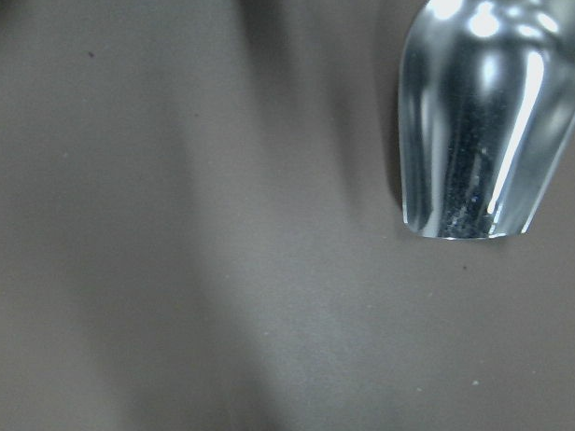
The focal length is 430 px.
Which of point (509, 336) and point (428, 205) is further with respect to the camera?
point (509, 336)

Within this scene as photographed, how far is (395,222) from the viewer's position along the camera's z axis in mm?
257

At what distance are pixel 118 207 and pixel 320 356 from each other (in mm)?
153

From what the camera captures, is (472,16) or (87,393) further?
(87,393)

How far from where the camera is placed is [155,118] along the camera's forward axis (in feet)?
0.784

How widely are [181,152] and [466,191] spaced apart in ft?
0.523

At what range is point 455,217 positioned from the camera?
0.796 feet

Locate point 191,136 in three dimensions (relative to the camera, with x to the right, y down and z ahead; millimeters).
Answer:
(-54, -44, 242)

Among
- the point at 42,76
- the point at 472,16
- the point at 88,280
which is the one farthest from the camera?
the point at 88,280

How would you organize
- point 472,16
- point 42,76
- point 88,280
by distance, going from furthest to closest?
point 88,280 > point 42,76 > point 472,16

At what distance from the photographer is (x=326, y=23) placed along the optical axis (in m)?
0.233

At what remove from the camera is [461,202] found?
238 mm

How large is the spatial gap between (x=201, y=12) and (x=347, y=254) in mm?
158

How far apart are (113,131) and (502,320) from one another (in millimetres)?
262

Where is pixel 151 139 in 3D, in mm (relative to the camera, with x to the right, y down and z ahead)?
(-76, -42, 241)

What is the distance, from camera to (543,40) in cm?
20.5

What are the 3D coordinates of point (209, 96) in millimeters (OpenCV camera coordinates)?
(-43, -66, 238)

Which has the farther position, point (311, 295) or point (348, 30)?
point (311, 295)

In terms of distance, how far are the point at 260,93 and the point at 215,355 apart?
0.528 feet

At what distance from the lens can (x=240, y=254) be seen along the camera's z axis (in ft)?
0.844

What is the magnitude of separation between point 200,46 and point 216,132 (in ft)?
0.151

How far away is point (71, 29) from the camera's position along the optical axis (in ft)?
0.748

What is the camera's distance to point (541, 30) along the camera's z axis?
20.4 cm
